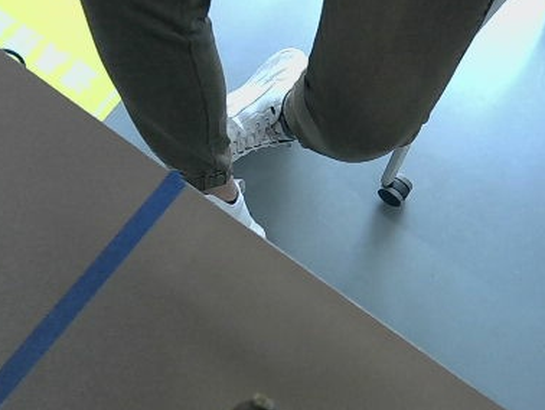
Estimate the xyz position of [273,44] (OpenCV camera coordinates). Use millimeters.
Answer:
(2, -311, 1322)

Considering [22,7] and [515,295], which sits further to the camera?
[22,7]

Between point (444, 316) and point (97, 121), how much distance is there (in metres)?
0.929

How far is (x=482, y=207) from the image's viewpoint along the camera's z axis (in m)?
1.200

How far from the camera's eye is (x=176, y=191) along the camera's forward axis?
1.002 feet

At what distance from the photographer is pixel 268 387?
0.274 m

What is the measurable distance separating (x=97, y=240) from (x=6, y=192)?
0.048m

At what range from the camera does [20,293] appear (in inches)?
11.41

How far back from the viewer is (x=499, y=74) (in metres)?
1.295

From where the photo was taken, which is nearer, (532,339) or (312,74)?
(312,74)

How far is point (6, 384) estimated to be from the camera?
0.902 ft

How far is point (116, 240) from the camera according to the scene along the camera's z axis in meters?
0.298

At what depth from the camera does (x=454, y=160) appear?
4.044 ft

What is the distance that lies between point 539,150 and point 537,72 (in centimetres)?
16.6

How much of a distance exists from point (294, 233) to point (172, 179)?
88.9 centimetres

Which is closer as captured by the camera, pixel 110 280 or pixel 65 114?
pixel 110 280

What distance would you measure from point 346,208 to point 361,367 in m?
0.935

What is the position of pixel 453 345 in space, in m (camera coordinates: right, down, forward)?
(0.311, 0.241, 1.115)

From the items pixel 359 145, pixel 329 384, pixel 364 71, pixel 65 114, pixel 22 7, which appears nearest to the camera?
pixel 329 384

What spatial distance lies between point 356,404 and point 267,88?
95.6 cm

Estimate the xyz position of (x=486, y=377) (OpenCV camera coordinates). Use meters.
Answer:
(0.363, 0.292, 1.096)

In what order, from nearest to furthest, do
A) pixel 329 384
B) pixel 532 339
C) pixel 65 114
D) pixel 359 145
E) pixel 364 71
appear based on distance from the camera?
pixel 329 384 < pixel 65 114 < pixel 364 71 < pixel 359 145 < pixel 532 339

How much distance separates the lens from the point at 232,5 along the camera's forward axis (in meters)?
1.353
